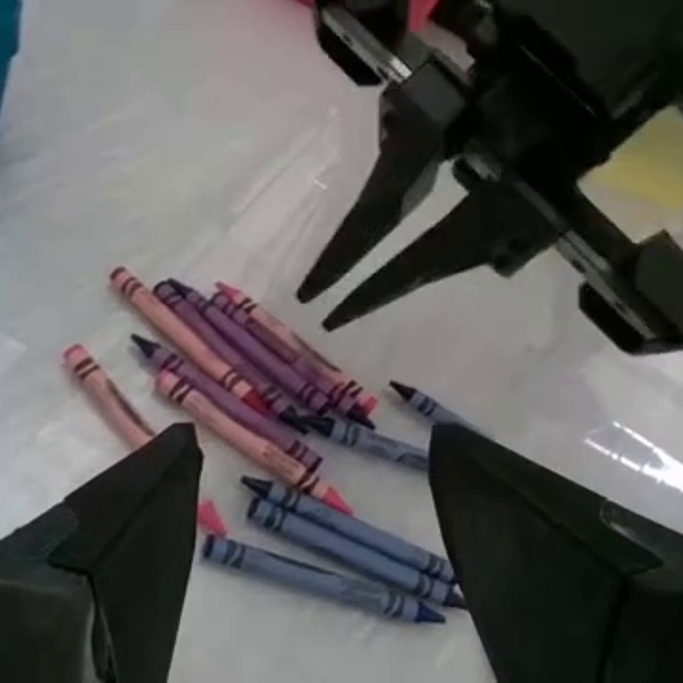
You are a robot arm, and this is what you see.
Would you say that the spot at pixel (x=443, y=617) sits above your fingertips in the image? no
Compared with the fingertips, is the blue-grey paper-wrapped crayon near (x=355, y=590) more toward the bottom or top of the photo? bottom
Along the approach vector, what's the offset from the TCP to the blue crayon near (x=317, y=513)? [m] 0.092
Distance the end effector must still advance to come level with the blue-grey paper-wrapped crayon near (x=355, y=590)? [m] 0.074
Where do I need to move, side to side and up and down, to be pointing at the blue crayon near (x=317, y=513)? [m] right by 0.011, down by 0.076
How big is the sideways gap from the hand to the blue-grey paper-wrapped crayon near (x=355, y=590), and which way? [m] right by 0.023
